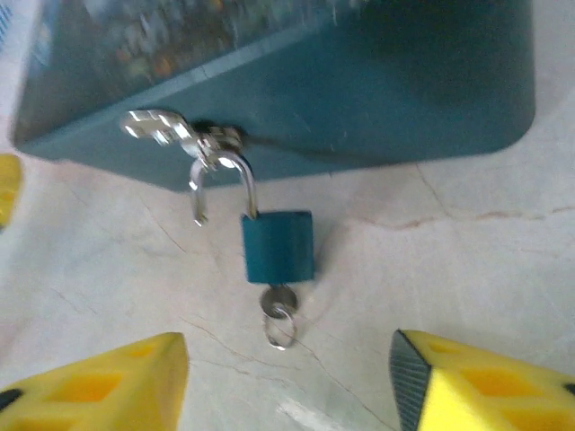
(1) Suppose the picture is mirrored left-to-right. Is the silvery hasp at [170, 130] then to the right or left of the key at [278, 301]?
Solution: right
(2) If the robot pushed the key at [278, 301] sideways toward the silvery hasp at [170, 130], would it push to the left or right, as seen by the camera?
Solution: left
